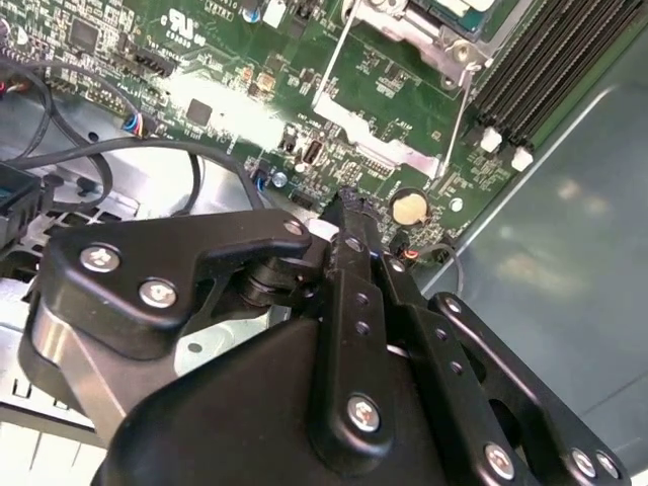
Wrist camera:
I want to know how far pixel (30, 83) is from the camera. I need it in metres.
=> 0.189 m
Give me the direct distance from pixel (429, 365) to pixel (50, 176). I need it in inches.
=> 9.6 in
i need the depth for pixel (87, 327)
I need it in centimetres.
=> 6.6 cm
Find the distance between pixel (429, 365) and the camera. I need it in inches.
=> 3.3 in
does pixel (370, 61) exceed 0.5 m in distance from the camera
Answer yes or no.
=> no
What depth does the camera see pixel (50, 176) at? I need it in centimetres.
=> 23.3 cm
